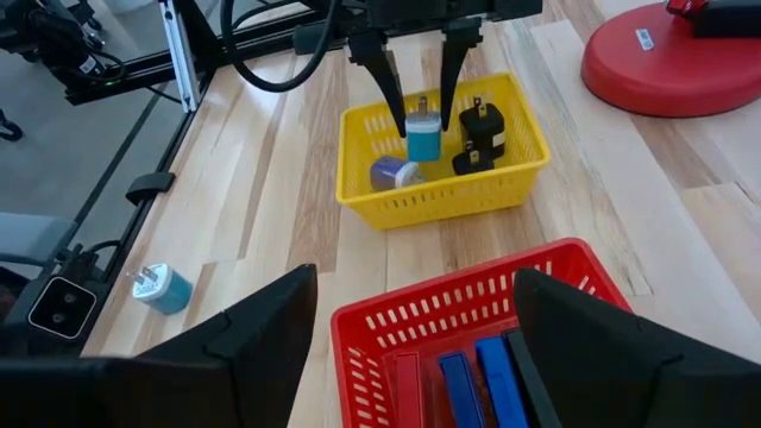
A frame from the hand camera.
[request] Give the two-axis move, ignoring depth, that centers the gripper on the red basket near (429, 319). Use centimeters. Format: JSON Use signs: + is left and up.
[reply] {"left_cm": -2.0, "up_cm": -9.0}
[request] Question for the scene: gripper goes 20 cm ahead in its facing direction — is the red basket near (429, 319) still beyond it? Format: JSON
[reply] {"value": false}
